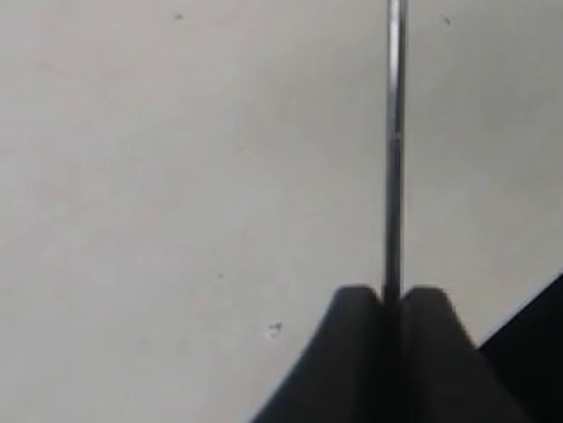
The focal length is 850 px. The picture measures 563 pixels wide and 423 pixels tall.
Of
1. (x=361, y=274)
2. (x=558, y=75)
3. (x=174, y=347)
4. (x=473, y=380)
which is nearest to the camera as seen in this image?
(x=473, y=380)

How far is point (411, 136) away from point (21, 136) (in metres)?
0.111

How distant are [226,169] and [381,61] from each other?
59mm

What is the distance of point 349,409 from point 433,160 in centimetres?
18.6

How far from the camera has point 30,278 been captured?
220mm

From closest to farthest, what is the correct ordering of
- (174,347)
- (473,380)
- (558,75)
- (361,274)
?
(473,380) → (174,347) → (361,274) → (558,75)

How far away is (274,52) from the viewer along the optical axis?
0.240 metres

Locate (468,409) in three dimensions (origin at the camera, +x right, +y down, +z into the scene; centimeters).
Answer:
(1.8, 1.9, 8.5)

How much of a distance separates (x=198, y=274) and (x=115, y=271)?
22mm

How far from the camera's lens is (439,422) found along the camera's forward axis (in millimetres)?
83

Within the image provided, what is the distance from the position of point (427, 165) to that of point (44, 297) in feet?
0.380

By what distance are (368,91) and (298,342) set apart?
2.99 inches

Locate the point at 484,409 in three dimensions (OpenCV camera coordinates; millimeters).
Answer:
(20, 19, 85)

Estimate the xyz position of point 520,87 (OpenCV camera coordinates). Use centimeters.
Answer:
(7.9, -4.1, 27.6)

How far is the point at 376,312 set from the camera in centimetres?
10.7

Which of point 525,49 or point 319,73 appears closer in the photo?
point 319,73

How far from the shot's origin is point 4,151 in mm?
215

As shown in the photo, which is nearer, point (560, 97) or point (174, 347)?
point (174, 347)

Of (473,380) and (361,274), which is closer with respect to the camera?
(473,380)

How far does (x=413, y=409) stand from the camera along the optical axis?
8.9cm

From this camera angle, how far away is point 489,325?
0.912 feet

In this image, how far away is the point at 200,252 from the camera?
23.7 centimetres

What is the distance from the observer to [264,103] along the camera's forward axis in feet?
0.788
